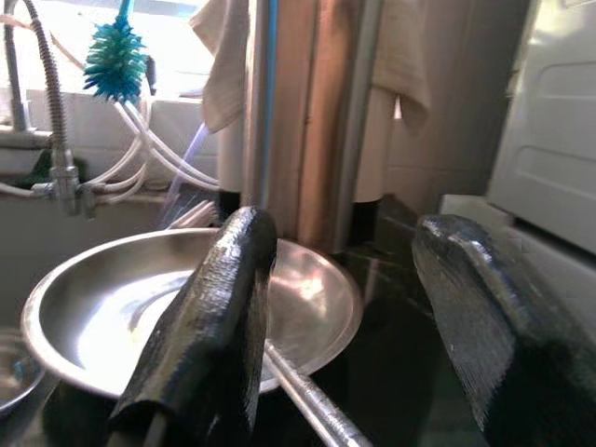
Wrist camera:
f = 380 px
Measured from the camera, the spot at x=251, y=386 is 6.6 cm away.
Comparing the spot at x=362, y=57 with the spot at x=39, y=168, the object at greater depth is the spot at x=39, y=168.
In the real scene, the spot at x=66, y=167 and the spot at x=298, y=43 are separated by 27.5 cm, point to point.
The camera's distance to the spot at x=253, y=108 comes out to 30.2 cm.
